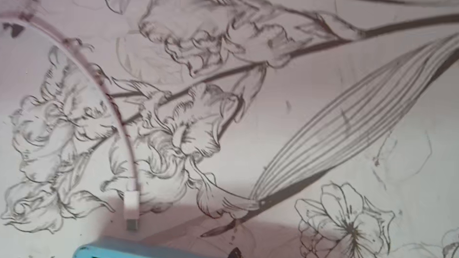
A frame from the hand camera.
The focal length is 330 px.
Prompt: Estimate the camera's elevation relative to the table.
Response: ~0.211 m

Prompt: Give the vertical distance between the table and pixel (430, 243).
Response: ~0.000 m

